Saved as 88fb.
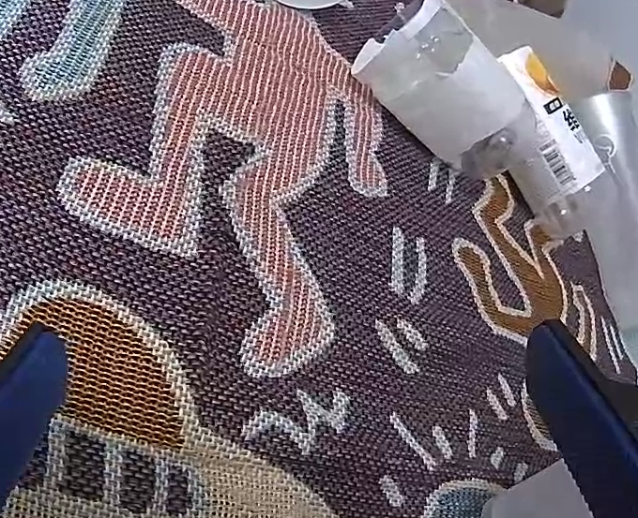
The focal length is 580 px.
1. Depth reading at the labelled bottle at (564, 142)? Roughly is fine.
Roughly 35 cm.
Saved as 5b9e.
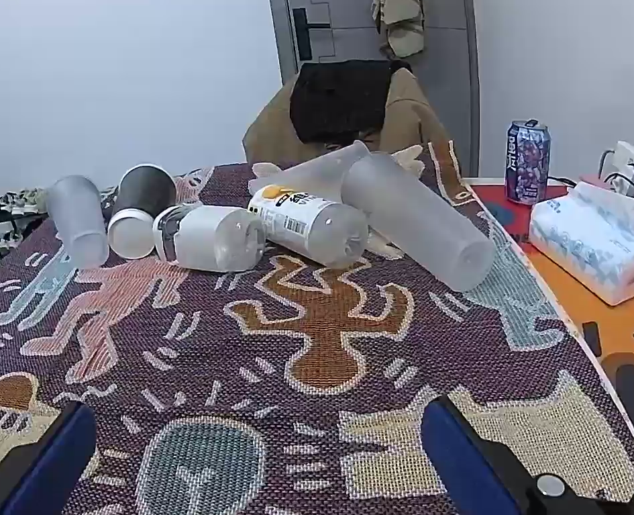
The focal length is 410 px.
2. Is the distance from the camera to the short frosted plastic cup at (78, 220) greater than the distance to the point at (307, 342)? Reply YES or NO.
YES.
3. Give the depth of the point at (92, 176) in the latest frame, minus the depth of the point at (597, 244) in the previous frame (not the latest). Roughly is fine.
139 cm.
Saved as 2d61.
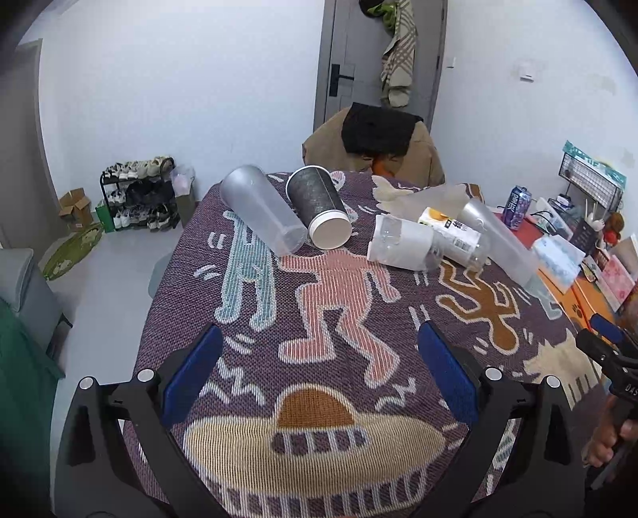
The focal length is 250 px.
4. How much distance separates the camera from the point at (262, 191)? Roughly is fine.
Roughly 35 cm.
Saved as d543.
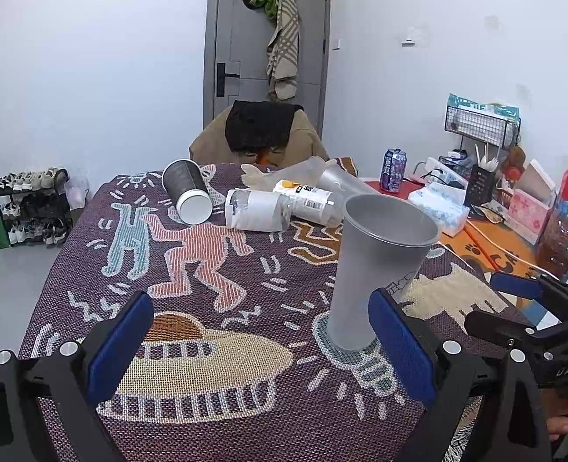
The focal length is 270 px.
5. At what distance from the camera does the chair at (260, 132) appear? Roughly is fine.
Roughly 107 cm.
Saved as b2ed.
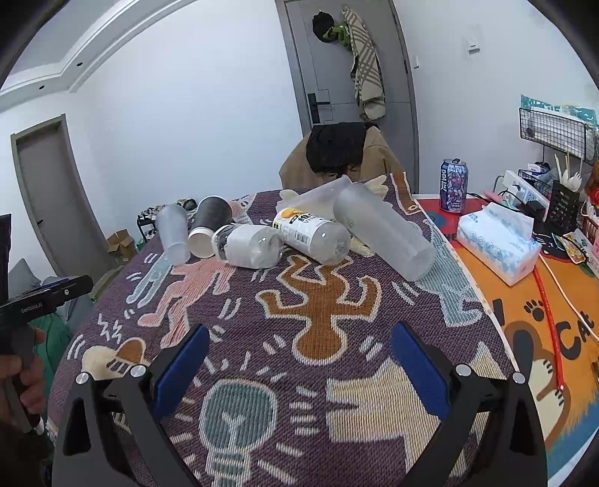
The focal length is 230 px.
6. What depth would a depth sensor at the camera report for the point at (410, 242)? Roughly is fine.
Roughly 27 cm.
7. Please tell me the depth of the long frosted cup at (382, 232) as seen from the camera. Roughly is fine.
Roughly 30 cm.
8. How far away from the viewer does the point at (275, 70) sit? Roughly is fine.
Roughly 126 cm.
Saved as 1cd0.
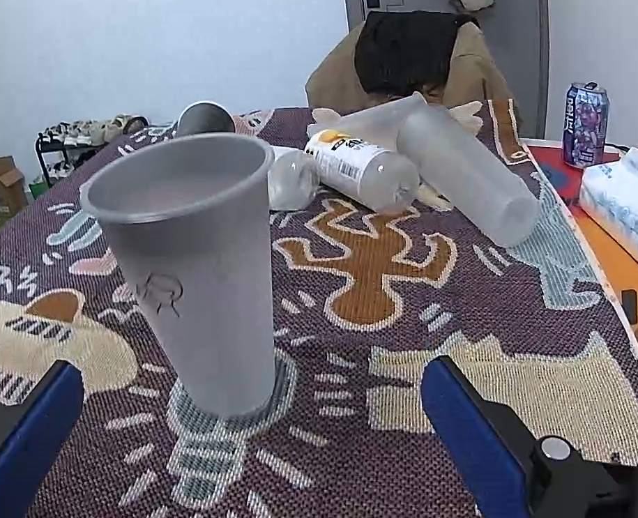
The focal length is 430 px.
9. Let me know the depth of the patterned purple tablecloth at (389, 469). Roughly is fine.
Roughly 21 cm.
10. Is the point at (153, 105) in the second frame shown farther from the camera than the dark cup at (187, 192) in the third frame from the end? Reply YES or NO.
YES.
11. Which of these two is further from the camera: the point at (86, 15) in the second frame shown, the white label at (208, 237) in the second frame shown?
The point at (86, 15) in the second frame shown.
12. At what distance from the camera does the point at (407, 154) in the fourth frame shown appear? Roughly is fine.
Roughly 123 cm.
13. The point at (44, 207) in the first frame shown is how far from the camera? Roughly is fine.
Roughly 18 cm.
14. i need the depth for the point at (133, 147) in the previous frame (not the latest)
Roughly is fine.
Roughly 157 cm.
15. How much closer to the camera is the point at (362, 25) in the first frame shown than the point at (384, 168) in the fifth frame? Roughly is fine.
42 cm.
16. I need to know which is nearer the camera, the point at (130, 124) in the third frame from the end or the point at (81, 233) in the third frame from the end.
The point at (81, 233) in the third frame from the end.
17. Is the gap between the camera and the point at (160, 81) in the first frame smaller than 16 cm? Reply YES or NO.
NO.
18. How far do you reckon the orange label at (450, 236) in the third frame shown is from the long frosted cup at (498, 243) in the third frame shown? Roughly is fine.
Roughly 12 cm.
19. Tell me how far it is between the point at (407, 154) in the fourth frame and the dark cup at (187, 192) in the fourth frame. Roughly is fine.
Roughly 117 cm.
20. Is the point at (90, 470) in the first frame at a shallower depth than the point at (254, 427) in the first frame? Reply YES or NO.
YES.
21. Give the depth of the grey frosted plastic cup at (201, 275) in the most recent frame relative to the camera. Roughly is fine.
Roughly 17 cm.
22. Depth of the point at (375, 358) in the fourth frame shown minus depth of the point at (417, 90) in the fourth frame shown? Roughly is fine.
Roughly -80 cm.
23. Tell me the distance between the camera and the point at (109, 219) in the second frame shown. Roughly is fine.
Roughly 58 cm.
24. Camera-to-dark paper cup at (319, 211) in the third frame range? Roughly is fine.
Roughly 34 cm.
